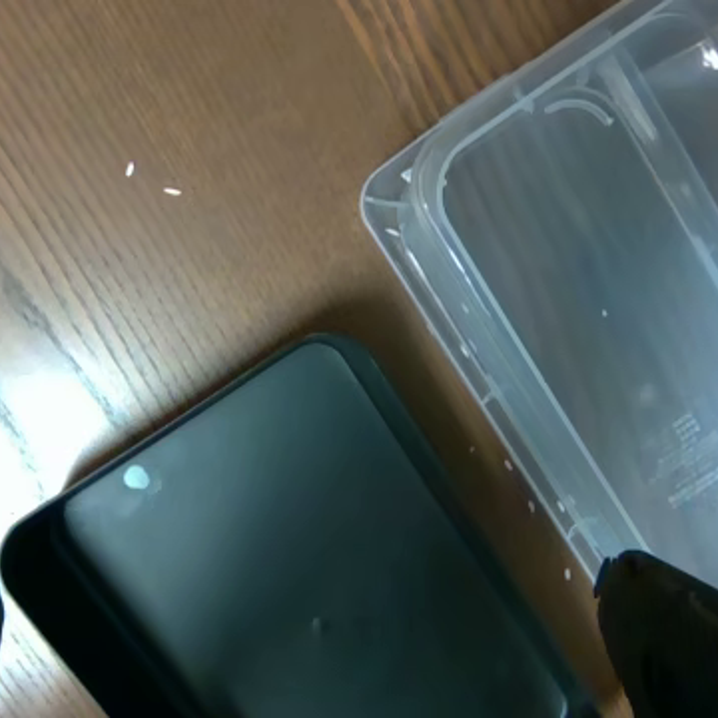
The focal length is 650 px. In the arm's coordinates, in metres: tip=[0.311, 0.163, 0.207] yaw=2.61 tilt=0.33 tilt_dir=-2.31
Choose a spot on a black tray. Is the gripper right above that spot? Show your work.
Black tray: at (290, 539)
Where the gripper would land: (260, 370)
Error right in the image ≈ 0.015 m
Error up in the image ≈ -0.087 m
Image right, in the arm's axes = (cos(yaw), sin(yaw)) = (cos(2.61), sin(2.61)) = (-0.862, 0.507)
Image up, in the arm's axes = (-sin(yaw), cos(yaw)) = (-0.507, -0.862)
Move = error right × image right + error up × image up = 0.015 × (-0.862, 0.507) + (-0.087) × (-0.507, -0.862) = (0.031, 0.083) m
Goal = tip + move = (0.311, 0.163) + (0.031, 0.083) = (0.342, 0.246) m
Distance to move = √(0.031² + 0.083²) = 0.089 m
Lined up (within 0.02 m)? 0.089 ≥ 0.02, so no
